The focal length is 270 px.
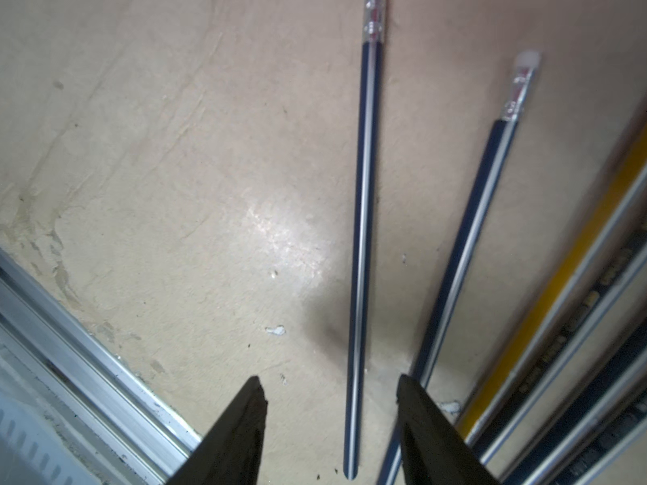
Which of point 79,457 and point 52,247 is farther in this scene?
point 79,457

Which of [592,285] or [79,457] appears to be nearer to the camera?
[592,285]

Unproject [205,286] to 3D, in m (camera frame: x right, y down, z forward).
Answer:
(-0.058, 0.020, 0.136)

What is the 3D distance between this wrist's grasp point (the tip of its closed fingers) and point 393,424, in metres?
0.05

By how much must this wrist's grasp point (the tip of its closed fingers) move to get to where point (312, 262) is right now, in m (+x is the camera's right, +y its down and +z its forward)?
(-0.008, -0.042, 0.024)

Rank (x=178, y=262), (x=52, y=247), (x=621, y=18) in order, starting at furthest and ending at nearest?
(x=52, y=247)
(x=178, y=262)
(x=621, y=18)

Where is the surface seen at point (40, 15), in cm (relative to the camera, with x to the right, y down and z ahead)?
(-13.4, -10.1, 13.3)

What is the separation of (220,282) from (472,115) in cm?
12.4

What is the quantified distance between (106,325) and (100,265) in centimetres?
3.3

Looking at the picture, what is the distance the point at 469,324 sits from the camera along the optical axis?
4.19 inches

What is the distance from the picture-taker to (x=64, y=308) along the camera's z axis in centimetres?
16.7

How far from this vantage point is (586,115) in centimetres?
8.5

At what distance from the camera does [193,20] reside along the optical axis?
11.3 cm

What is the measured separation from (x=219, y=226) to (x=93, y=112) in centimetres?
8.2

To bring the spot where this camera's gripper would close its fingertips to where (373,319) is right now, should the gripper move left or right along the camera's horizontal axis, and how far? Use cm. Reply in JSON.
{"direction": "right", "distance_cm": 1.8}

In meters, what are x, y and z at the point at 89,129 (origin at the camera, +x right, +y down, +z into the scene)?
(-0.115, -0.052, 0.137)

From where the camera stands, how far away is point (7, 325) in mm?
186

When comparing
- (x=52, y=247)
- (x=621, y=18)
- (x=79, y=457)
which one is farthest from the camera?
(x=79, y=457)

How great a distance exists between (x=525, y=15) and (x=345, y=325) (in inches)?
4.75

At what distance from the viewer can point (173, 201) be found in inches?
5.21

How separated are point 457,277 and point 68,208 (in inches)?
7.69

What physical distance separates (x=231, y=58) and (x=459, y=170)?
0.10m

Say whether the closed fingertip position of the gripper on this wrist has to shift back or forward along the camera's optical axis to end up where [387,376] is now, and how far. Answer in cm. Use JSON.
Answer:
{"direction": "forward", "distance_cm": 2.4}

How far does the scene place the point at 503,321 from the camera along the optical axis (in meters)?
0.10

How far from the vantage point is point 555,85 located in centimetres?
8.6

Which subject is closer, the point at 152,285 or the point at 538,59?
the point at 538,59

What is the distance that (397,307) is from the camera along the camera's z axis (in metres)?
0.11
